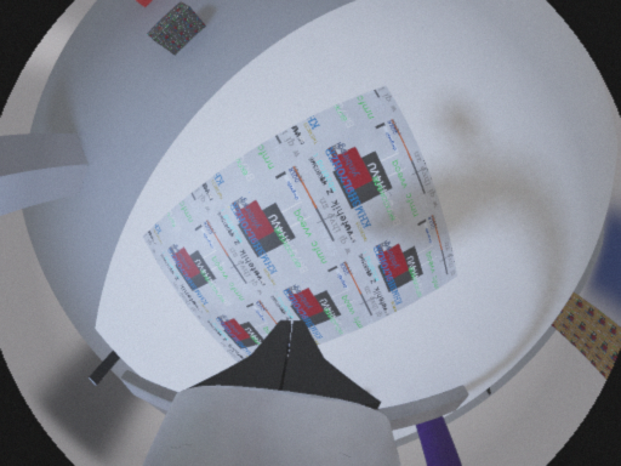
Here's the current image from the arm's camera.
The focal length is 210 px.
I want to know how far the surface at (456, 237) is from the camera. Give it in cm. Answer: around 17.6 cm
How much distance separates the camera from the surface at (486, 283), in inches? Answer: around 7.5 in
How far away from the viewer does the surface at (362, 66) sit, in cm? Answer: around 13.6 cm
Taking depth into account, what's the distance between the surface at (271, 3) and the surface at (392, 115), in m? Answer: around 1.413 m
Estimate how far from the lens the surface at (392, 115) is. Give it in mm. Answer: around 148 mm
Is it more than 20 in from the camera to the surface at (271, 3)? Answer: yes
